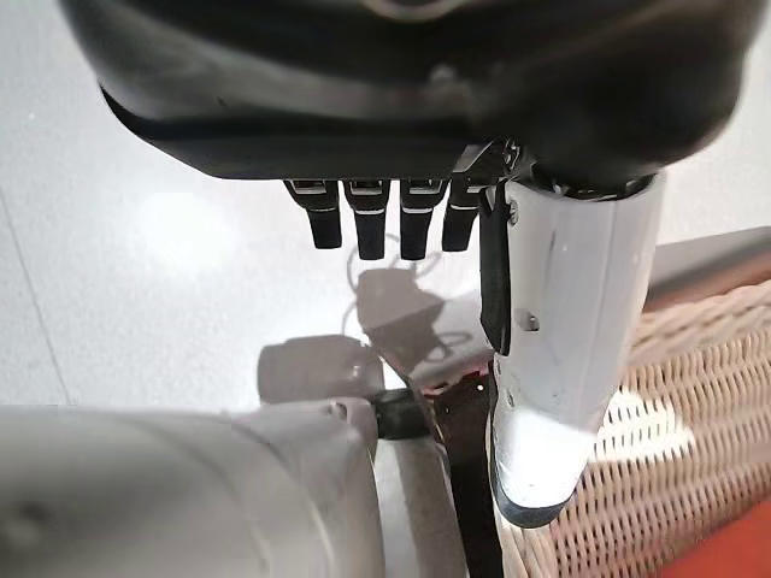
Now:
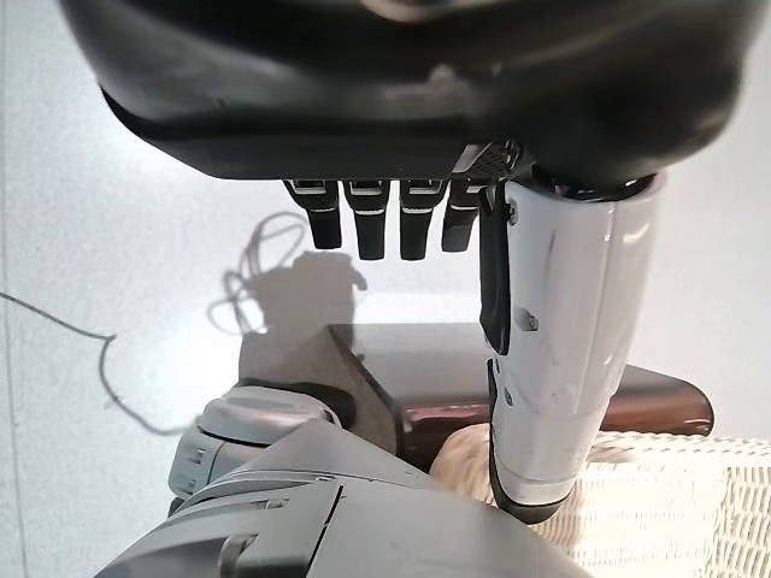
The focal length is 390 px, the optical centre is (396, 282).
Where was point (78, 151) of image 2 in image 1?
[89, 248]
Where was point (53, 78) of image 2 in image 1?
[48, 194]
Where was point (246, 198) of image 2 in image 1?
[246, 234]
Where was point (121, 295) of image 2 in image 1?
[166, 364]
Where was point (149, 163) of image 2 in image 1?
[152, 235]
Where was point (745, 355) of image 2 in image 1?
out of view
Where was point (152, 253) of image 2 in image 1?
[180, 316]
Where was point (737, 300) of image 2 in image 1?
out of view
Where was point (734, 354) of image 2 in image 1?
out of view
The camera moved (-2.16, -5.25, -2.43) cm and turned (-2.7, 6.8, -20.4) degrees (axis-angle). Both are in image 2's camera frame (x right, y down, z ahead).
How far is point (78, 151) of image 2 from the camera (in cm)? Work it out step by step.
Same point in image 1: (89, 248)
Lens distortion: small
Without the rotation = (89, 248) rotated by (2.7, -6.8, 20.4) degrees = (42, 98)
Disparity in y = 98 - 151 = -53 px
Pixels from centre = 98 - 282 = -184 px
Depth = (focal length · move down - pixels from centre · move ahead) / disparity = (390 · (-5.25) - (-184) · (-2.43)) / (-53) = (-2047.5 - 447.12) / (-53) = -2494.62 / (-53) = 47.1 cm
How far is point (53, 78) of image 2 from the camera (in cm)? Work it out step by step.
Same point in image 1: (48, 194)
Lens distortion: small
Without the rotation = (48, 194) rotated by (2.7, -6.8, 20.4) degrees = (13, 21)
Disparity in y = 21 - 78 = -57 px
Pixels from centre = 21 - 282 = -261 px
Depth = (focal length · move down - pixels from centre · move ahead) / disparity = (390 · (-5.25) - (-261) · (-2.43)) / (-57) = (-2047.5 - 634.23) / (-57) = -2681.73 / (-57) = 47.0 cm
